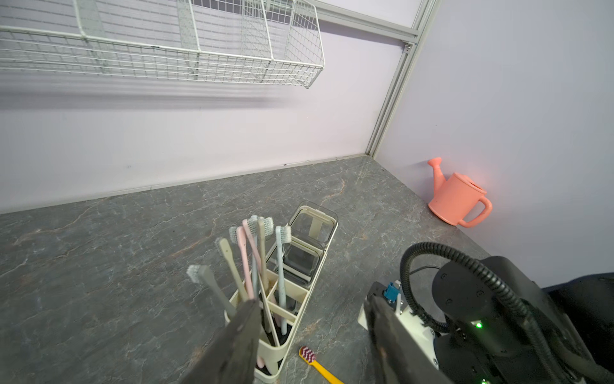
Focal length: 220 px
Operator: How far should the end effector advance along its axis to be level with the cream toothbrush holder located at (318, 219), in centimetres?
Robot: The along-axis distance from the fingertips to the cream toothbrush holder located at (318, 219) works out to 28.7 cm.
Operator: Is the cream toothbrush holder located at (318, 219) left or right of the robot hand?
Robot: To grasp the cream toothbrush holder located at (318, 219), the jaws have to slide right.
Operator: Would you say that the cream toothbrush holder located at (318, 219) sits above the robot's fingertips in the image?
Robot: Yes.
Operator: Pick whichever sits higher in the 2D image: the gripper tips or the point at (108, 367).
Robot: The gripper tips are higher in the 2D image.
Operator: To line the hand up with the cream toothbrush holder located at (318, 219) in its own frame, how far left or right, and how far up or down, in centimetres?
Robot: To line the gripper up with the cream toothbrush holder located at (318, 219) in its own frame, it should move 1.8 cm to the right and 15.0 cm down.
